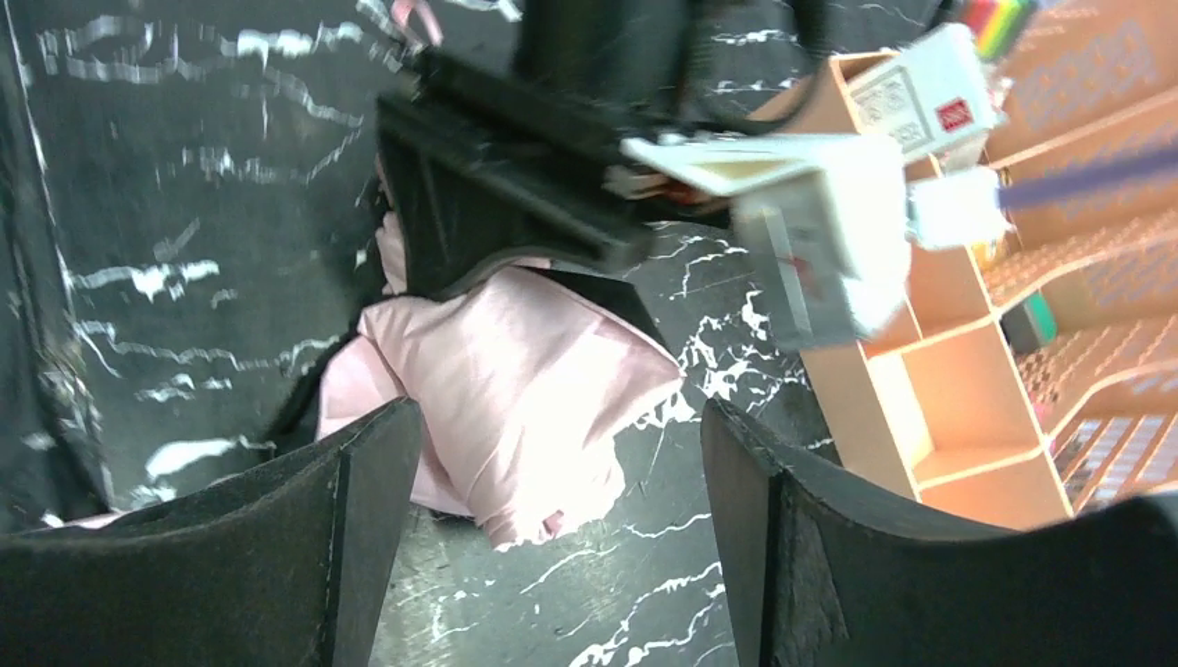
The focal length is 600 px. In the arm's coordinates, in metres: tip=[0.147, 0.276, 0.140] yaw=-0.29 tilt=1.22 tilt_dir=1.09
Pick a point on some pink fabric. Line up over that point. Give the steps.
Pink fabric: pixel (529, 374)
Spot straight below the gripper: (471, 442)
Offset right in the picture: about 0.014 m
Offset up in the picture: about 0.022 m
Picture right, in the arm's axes = (cos(yaw), sin(yaw)) = (cos(-0.29), sin(-0.29)) = (0.958, -0.286)
Picture up, in the arm's axes = (-sin(yaw), cos(yaw)) = (0.286, 0.958)
Move = offset right * picture right + offset up * picture up = 0.014 * (0.958, -0.286) + 0.022 * (0.286, 0.958) = (0.020, 0.017) m
Target = tip + move = (0.147, 0.276) + (0.020, 0.017) = (0.167, 0.293) m
Distance to move = sqrt(0.020^2 + 0.017^2) = 0.026 m
Lined up before the move (within 0.02 m)? 0.026 >= 0.02, so no
